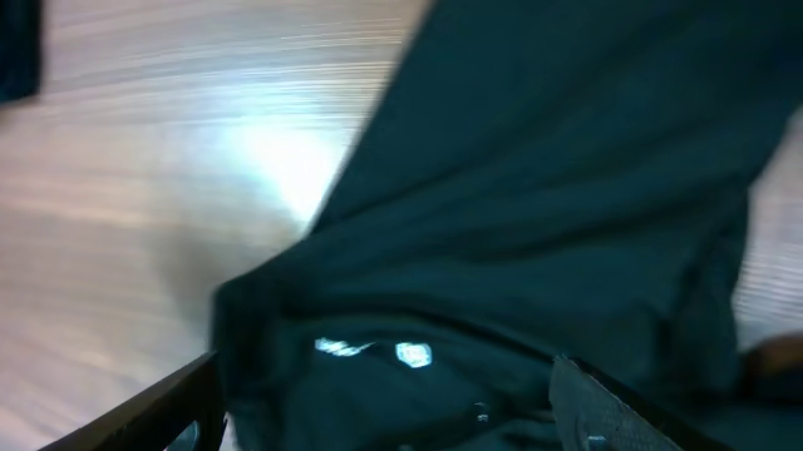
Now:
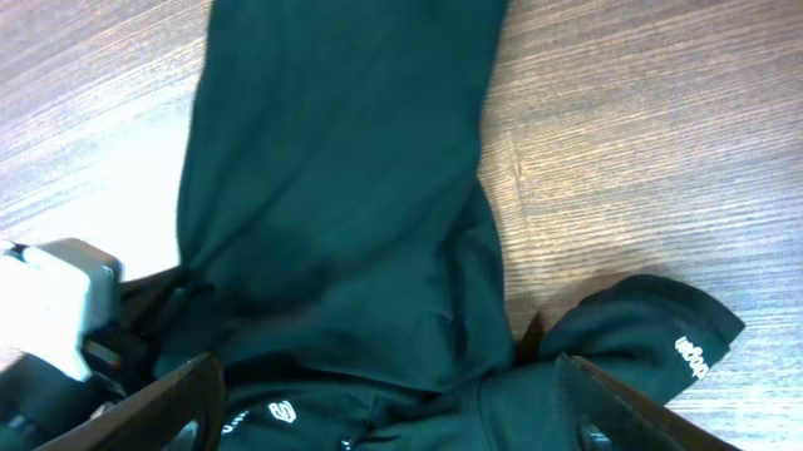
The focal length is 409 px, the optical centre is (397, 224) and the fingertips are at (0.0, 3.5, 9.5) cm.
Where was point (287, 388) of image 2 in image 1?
[435, 335]
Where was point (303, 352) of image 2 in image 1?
[470, 305]
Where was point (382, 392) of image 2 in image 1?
[545, 371]
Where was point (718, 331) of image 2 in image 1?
out of view
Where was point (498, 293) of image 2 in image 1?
[728, 310]
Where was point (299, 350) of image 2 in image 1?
[466, 302]
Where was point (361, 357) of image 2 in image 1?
[536, 326]
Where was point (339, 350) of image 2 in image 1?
[514, 314]
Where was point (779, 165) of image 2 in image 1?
out of view
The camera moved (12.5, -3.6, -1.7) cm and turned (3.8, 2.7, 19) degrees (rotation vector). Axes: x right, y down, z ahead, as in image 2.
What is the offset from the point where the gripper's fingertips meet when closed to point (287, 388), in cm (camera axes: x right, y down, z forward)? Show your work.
In image 1: (435, 335)
Lens distortion: small
Corrected for the turn = (435, 335) rotated by (-3.8, -2.7, -19) degrees = (456, 348)
Parallax in x = 456 - 287 = 169 px
Pixels from centre = 456 - 397 = 59 px
Depth = (focal length * move right - pixels from centre * move ahead) / parallax = (409 * 12.5 - 59 * (-1.7)) / 169 = (5112.5 - (-100.3)) / 169 = 5212.8 / 169 = 30.8 cm
Right of the camera: about -8.3 cm
Down from the camera: about 12.5 cm
From the fingertips = (right, down, depth) - fingertips = (-8.3, 12.5, 30.8) - (0.0, 3.5, 9.5) = (-8.3, 9.0, 21.3) cm
Would closing now pinch that exact spot? no
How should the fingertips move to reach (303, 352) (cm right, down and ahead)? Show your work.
In image 1: (470, 305)
Lens distortion: small
Corrected for the turn = (470, 305) rotated by (-3.8, -2.7, -19) degrees = (478, 307)
Parallax in x = 478 - 303 = 175 px
Pixels from centre = 478 - 397 = 81 px
Depth = (focal length * move right - pixels from centre * move ahead) / parallax = (409 * 12.5 - 81 * (-1.7)) / 175 = (5112.5 - (-137.7)) / 175 = 5250.2 / 175 = 30.0 cm
Right of the camera: about -7.0 cm
Down from the camera: about 9.5 cm
From the fingertips = (right, down, depth) - fingertips = (-7.0, 9.5, 30.0) - (0.0, 3.5, 9.5) = (-7.0, 6.0, 20.5) cm
Would closing now pinch that exact spot? no
